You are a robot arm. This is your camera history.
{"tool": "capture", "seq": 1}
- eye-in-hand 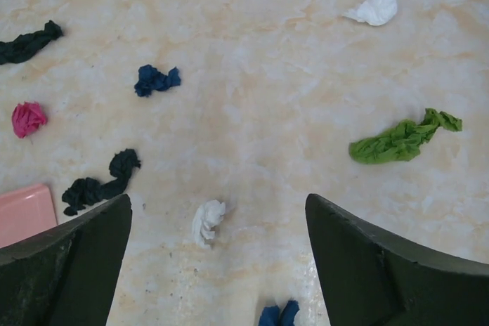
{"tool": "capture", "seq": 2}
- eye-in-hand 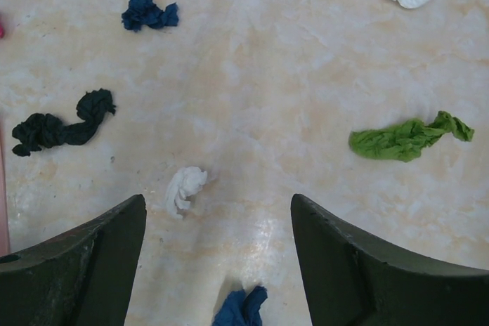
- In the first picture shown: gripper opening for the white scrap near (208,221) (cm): 2.3
